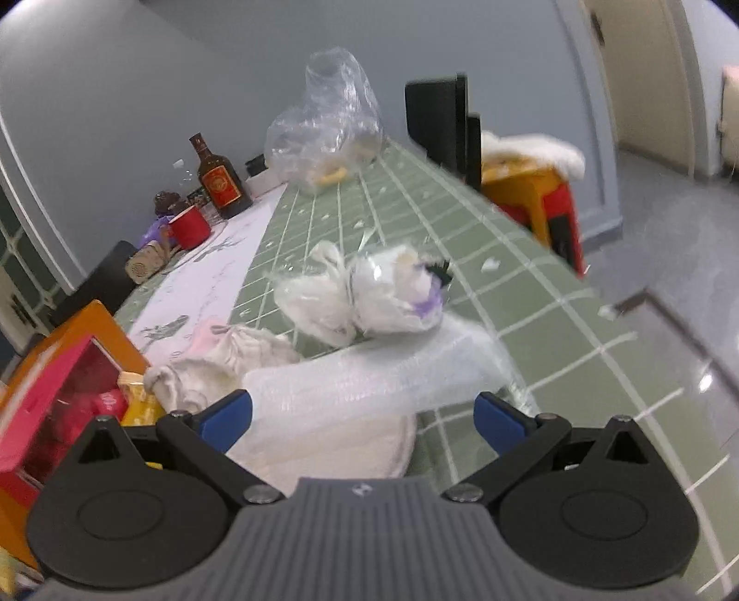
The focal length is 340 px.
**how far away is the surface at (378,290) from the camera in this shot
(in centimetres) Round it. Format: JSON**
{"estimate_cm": 19}

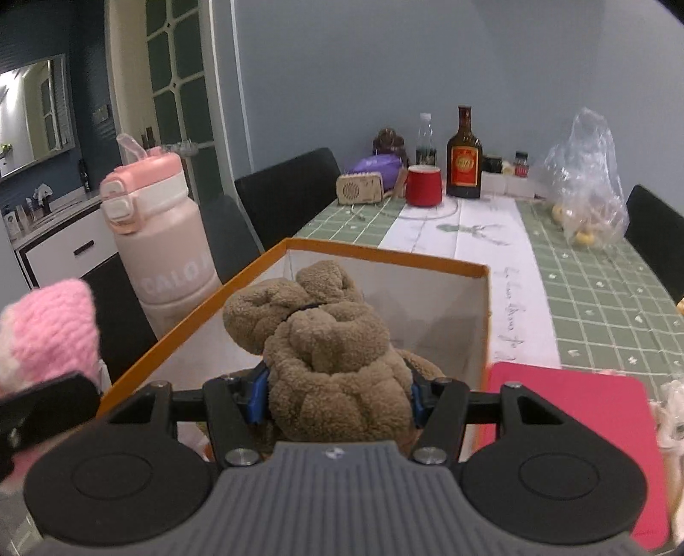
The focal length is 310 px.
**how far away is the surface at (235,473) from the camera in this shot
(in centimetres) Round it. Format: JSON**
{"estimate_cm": 5}

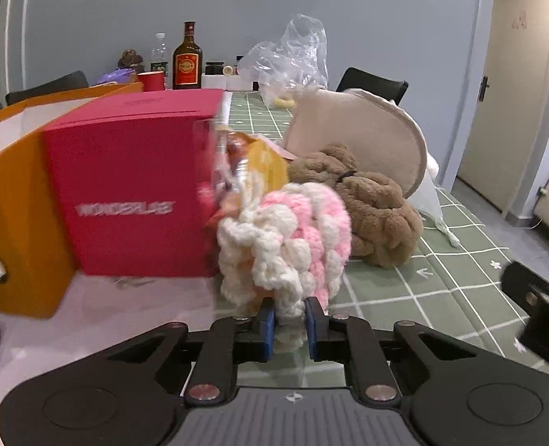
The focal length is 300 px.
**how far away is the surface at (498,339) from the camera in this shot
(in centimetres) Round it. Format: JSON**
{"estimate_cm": 17}

